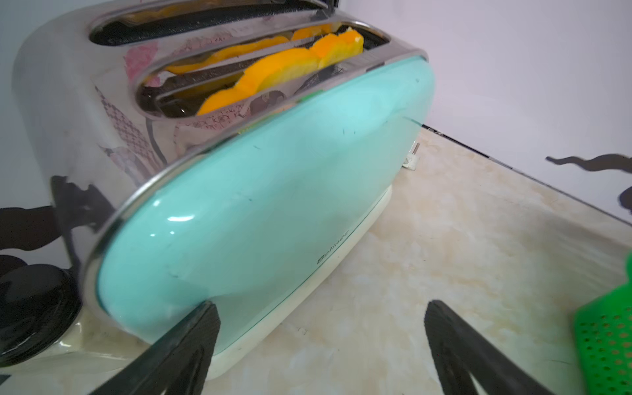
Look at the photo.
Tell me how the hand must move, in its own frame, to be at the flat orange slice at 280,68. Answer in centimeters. The gripper should go 1.8cm left, 8.9cm up and 5.9cm forward.
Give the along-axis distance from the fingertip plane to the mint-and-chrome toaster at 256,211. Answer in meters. Estimated 0.013m.
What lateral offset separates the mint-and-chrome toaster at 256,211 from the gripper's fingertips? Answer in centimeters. Roughly 2.5cm left for the mint-and-chrome toaster at 256,211.
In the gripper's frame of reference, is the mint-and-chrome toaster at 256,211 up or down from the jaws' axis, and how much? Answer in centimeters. It's 4.1cm up in the gripper's frame.
